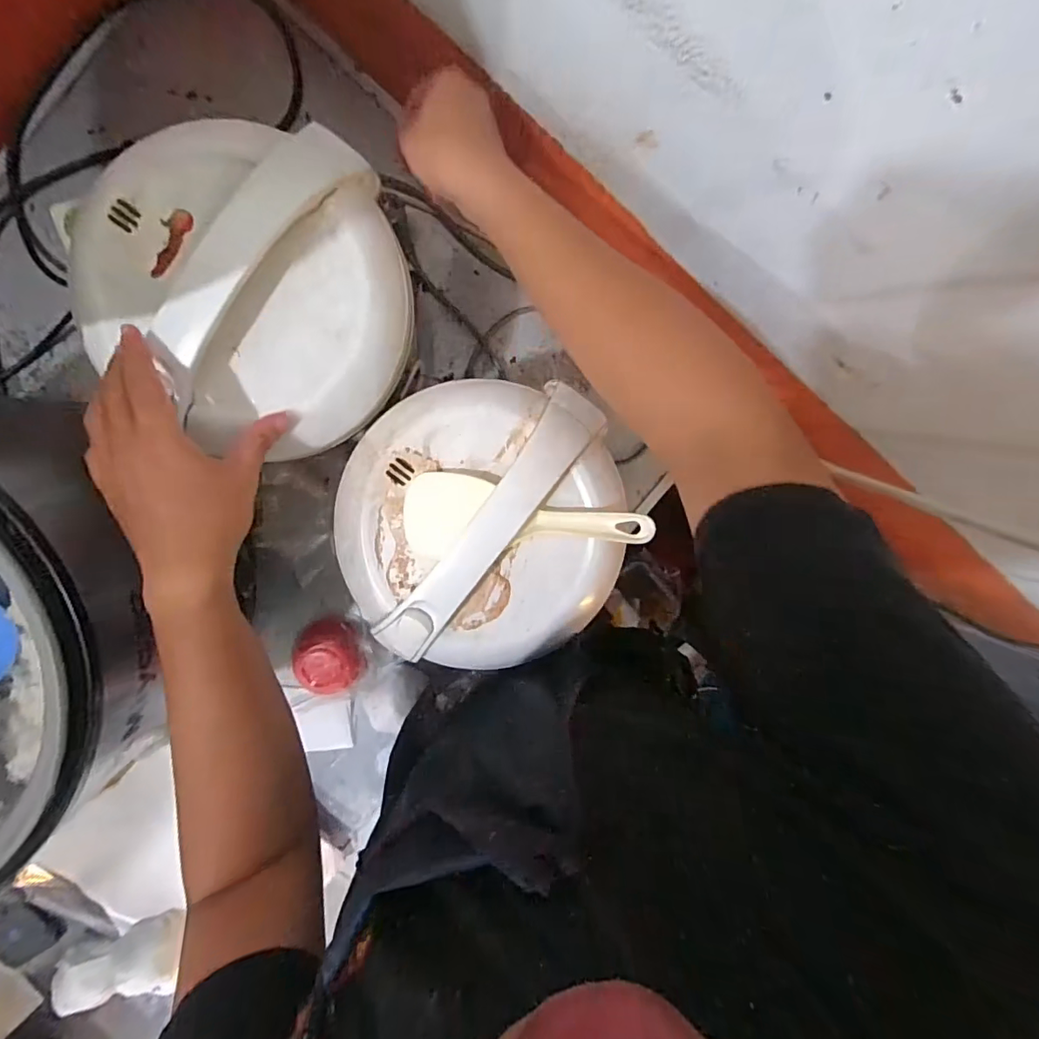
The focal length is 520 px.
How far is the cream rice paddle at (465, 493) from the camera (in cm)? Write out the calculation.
Edges: (406, 541), (651, 520)
Physical span ≈ 20.0 cm
Apparent span = sqrt((651 - 406)^2 + (541 - 520)^2) = 246 px
Distance from the camera = focal length * physical span / apparent span = 520 * 20.0 / 246 = 42.3 cm
